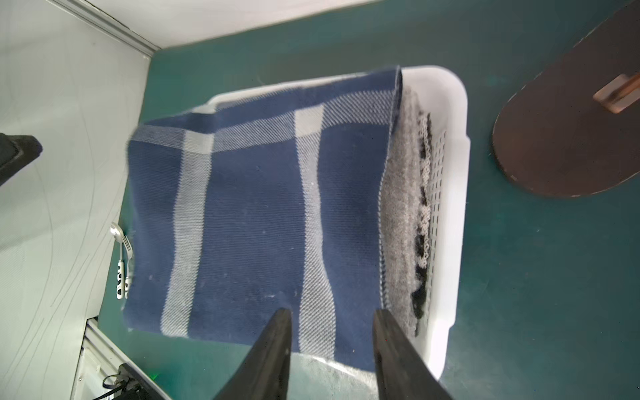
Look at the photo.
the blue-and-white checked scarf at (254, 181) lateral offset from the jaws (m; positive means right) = -0.07
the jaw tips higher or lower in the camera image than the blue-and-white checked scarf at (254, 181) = lower
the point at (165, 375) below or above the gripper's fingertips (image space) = below
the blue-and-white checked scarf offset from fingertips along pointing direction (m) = 0.14
